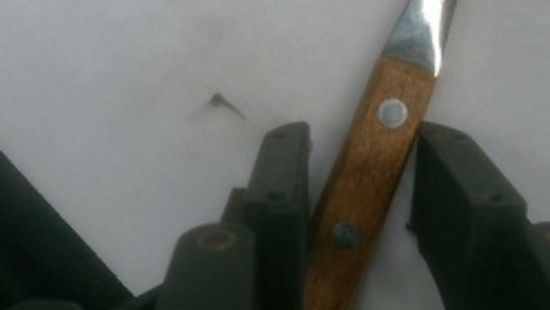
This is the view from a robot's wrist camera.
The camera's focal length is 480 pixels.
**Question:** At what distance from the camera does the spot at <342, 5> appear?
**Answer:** Its depth is about 4.4 in.

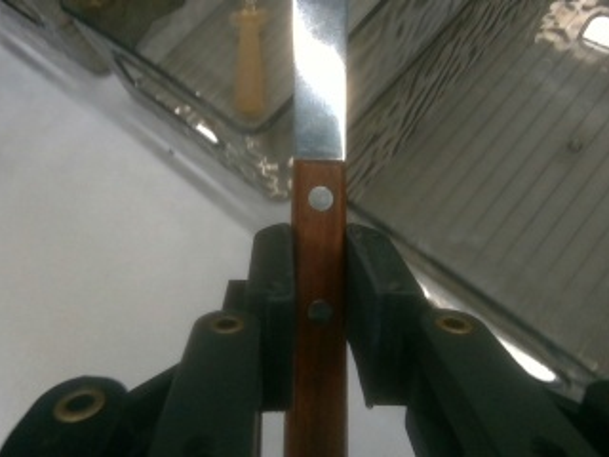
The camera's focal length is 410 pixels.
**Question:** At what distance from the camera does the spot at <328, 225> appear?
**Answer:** Its depth is about 3.5 in.

